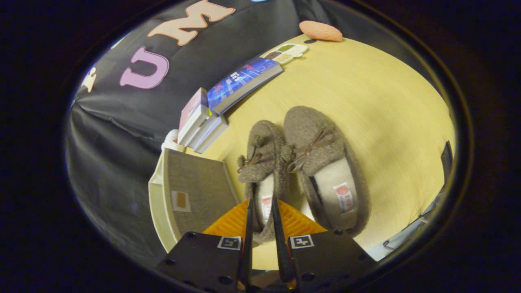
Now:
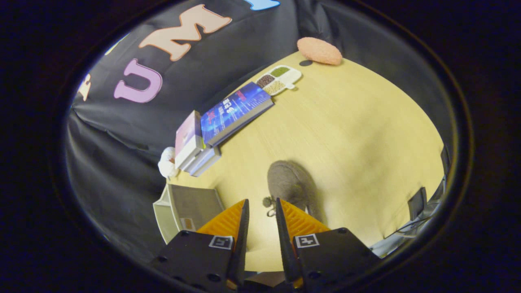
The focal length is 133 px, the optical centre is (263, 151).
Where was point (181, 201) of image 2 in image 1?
[177, 169]
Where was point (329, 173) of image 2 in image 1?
[353, 122]
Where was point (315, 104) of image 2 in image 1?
[325, 67]
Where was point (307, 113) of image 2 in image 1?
[319, 74]
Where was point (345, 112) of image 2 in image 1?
[355, 71]
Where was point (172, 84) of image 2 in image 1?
[179, 68]
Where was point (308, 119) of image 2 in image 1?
[321, 78]
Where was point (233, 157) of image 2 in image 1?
[242, 125]
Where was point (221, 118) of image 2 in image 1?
[229, 86]
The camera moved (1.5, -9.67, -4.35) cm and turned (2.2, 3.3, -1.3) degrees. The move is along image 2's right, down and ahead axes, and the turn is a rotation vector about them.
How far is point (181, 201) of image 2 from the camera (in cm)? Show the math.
Same point in image 1: (177, 169)
Lens distortion: too large to triangulate
Estimated depth: about 24.6 cm
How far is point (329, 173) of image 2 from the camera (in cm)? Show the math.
Same point in image 1: (353, 122)
Lens distortion: too large to triangulate
Estimated depth: about 24.3 cm
